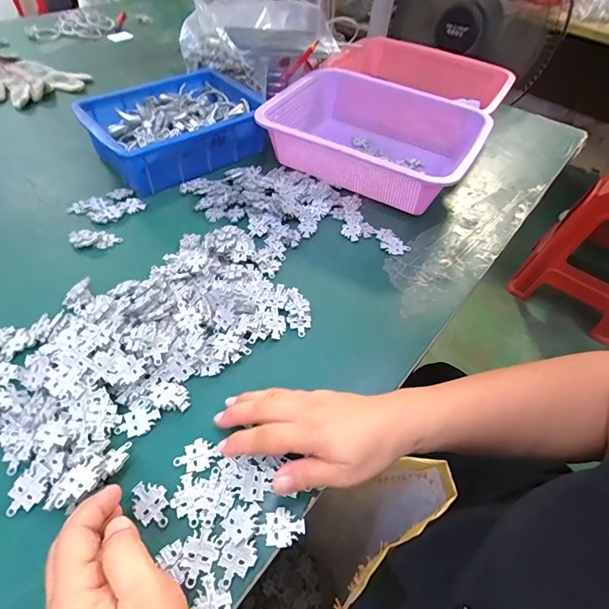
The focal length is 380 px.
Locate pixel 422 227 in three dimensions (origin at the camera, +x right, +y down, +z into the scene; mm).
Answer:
(164, -107, 530)

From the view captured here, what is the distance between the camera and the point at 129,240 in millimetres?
478

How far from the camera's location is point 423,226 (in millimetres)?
530

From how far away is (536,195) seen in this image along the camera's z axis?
23.39 inches

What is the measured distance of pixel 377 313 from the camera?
1.401 ft

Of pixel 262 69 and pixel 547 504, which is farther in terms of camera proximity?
pixel 262 69

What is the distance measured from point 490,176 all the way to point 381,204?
21.1 cm

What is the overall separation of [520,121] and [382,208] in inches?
17.29

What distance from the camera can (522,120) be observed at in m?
0.755

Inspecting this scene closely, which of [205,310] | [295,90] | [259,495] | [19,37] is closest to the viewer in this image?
[259,495]

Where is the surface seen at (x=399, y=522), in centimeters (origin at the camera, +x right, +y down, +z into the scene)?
(14.1, 32.2, 56.4)

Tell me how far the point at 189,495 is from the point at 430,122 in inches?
25.69

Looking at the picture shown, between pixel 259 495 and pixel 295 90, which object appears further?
pixel 295 90

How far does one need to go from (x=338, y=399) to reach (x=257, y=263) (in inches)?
8.23

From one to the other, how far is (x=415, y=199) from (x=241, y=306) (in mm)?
273

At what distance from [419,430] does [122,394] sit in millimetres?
256

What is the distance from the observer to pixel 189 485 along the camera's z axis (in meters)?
0.300

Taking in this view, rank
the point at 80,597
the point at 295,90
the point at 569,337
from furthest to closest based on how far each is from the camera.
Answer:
1. the point at 569,337
2. the point at 295,90
3. the point at 80,597

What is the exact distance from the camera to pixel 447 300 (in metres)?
0.444

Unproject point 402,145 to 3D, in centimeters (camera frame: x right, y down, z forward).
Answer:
(16.6, -26.9, 64.4)

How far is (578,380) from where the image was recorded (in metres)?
0.308

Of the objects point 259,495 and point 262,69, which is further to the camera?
point 262,69

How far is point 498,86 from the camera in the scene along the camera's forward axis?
722 mm
